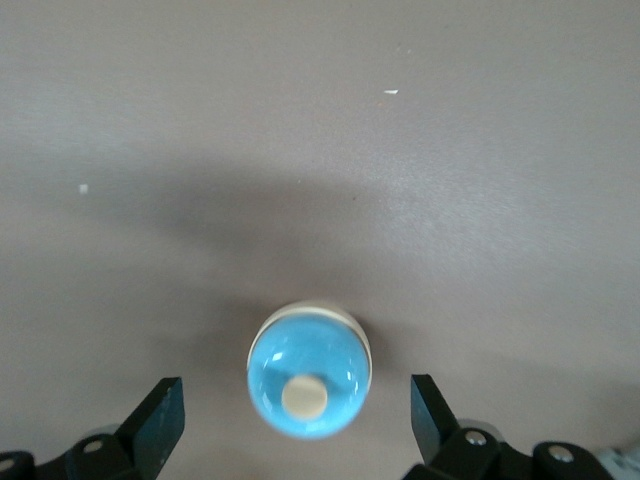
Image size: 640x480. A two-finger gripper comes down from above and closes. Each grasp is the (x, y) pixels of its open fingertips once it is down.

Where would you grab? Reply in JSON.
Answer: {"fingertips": [[230, 345], [388, 375]]}

